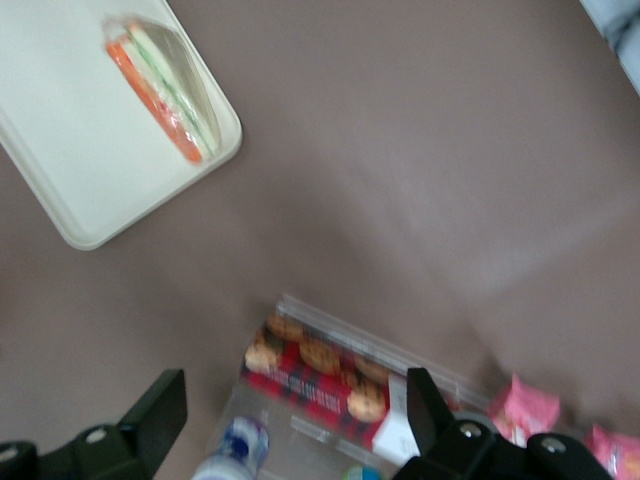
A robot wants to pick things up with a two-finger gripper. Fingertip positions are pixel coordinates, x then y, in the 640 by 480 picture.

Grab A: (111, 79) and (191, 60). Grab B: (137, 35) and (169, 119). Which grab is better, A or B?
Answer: A

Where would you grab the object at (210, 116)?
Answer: [[105, 71], [178, 28]]

